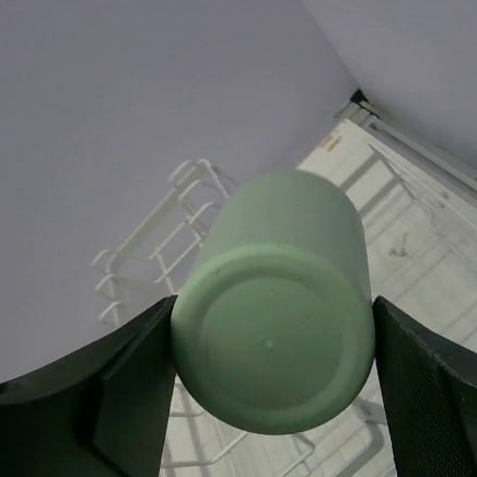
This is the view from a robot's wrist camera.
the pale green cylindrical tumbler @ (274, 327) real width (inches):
2.0
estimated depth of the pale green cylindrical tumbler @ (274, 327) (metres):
0.111
